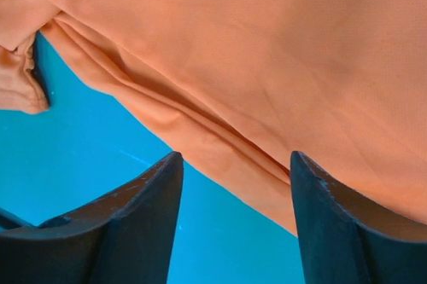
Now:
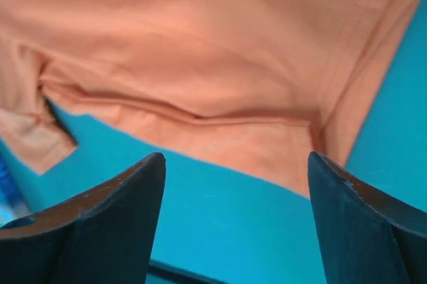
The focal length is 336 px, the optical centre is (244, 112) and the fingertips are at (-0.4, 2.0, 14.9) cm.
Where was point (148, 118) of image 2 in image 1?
[217, 147]
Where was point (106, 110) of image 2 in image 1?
[152, 108]
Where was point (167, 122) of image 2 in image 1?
[245, 163]
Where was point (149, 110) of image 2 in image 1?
[224, 139]
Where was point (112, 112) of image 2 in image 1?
[161, 114]
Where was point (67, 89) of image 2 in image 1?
[99, 56]
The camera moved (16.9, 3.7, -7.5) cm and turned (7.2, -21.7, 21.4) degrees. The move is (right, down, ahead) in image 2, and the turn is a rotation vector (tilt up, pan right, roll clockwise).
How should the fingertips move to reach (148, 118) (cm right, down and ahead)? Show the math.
In image 1: (217, 147)
Lens distortion: small
With the camera's turn undone = (217, 147) rotated by (-7.2, 21.7, -21.4) degrees = (370, 176)
Parallax in x = 370 - 148 = 222 px
Pixels from centre = 370 - 244 = 126 px
Depth = (focal length * move right - pixels from centre * move ahead) / parallax = (336 * 16.9 - 126 * (-7.5)) / 222 = (5678.4 - (-945)) / 222 = 6623.4 / 222 = 29.8 cm
Right of the camera = (x - centre x) * depth / focal length = (148 - 244) * 29.8 / 336 = -8.5 cm
Down from the camera = (y - centre y) * depth / focal length = (118 - 112) * 29.8 / 336 = 0.5 cm
From the fingertips = (right, down, depth) - fingertips = (-8.5, 0.5, 29.8) - (-0.4, 2.0, 14.9) = (-8.1, -1.5, 14.9) cm
Between the fingers? no
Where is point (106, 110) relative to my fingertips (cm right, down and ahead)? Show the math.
In image 1: (152, 108)
Lens distortion: small
With the camera's turn undone = (152, 108) rotated by (-7.2, 21.7, -21.4) degrees = (291, 159)
Parallax in x = 291 - 106 = 185 px
Pixels from centre = 291 - 244 = 47 px
Depth = (focal length * move right - pixels from centre * move ahead) / parallax = (336 * 16.9 - 47 * (-7.5)) / 185 = (5678.4 - (-352.5)) / 185 = 6030.9 / 185 = 32.6 cm
Right of the camera = (x - centre x) * depth / focal length = (106 - 244) * 32.6 / 336 = -13.4 cm
Down from the camera = (y - centre y) * depth / focal length = (110 - 112) * 32.6 / 336 = -0.2 cm
From the fingertips = (right, down, depth) - fingertips = (-13.4, -0.2, 32.6) - (-0.4, 2.0, 14.9) = (-13.0, -2.2, 17.7) cm
Between the fingers? no
